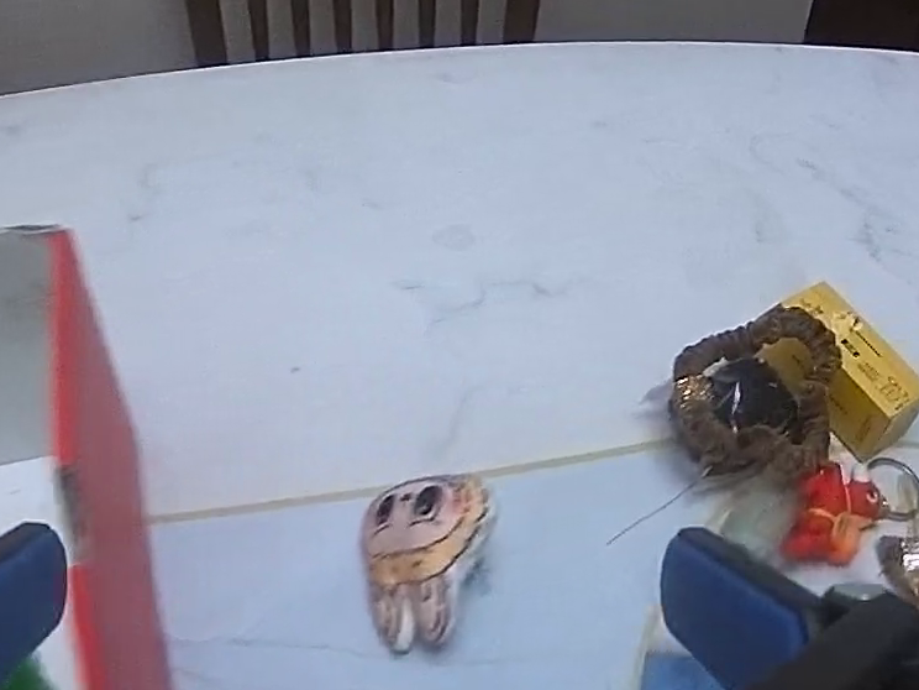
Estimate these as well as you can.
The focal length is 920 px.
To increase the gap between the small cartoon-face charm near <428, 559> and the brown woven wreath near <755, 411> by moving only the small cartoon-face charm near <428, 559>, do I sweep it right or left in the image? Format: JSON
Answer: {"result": "left"}
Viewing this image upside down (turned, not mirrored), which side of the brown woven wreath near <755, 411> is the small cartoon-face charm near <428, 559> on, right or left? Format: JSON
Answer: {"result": "right"}
